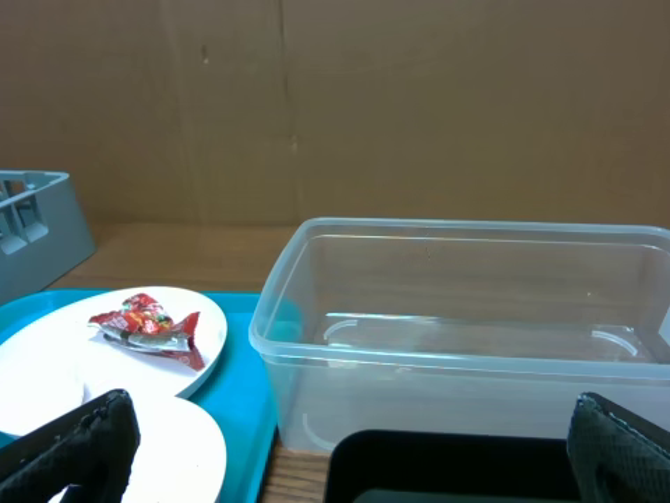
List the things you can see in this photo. There is a clear plastic container, a black container, a blue tray, white plates, a shiny red wrapped item, part of a grey basket and the dark gripper fingers, on a wooden surface.
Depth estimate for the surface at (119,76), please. 584 mm.
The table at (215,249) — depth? 588 mm.
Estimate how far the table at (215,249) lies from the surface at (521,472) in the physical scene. 441 mm.
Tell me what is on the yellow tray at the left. The tray at the left is blue, not yellow, and it has white plates on it.
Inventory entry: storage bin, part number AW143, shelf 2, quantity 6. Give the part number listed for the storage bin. The part number listed for the storage bin is AW143.
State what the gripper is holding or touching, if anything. Nothing that can be seen
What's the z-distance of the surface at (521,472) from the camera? 256 mm.
